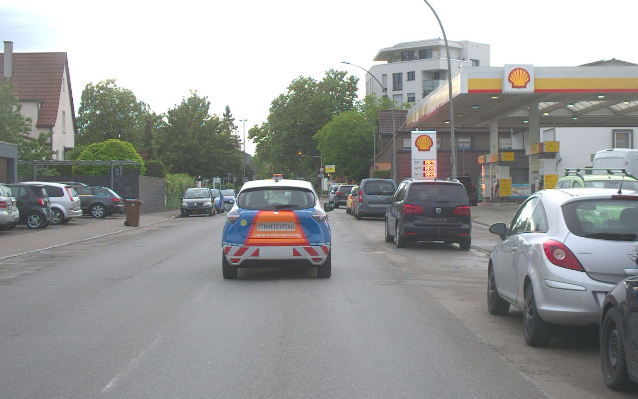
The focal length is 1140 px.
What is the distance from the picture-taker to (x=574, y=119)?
66.9 m

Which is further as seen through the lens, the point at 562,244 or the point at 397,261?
the point at 397,261

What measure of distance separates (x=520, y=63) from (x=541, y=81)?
1121mm

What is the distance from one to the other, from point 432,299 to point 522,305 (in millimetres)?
3143

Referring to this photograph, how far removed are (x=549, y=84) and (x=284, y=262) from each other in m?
31.7

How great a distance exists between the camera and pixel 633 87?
152ft

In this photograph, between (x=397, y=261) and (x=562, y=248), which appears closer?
(x=562, y=248)

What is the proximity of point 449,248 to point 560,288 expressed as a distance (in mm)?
16727

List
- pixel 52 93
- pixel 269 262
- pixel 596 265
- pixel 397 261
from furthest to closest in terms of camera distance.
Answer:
pixel 52 93 → pixel 397 261 → pixel 269 262 → pixel 596 265

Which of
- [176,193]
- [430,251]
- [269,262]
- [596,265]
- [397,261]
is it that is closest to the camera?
[596,265]

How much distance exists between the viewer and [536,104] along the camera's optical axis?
177ft

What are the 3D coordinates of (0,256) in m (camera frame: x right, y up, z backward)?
(-6.90, -1.31, -24.82)

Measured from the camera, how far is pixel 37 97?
3009 inches

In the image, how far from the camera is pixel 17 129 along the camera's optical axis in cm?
5931

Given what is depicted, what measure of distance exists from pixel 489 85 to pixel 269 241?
30991 mm

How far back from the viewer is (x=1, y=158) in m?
49.5

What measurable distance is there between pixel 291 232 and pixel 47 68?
6413 centimetres

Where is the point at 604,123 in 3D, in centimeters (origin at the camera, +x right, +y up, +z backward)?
(1761, 437, -6969)

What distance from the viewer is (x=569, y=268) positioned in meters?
9.99

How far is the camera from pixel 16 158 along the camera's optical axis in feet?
173

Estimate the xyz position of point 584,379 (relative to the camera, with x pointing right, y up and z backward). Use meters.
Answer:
(2.06, -1.40, -8.77)

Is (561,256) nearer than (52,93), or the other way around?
(561,256)

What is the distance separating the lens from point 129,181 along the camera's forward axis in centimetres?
5783
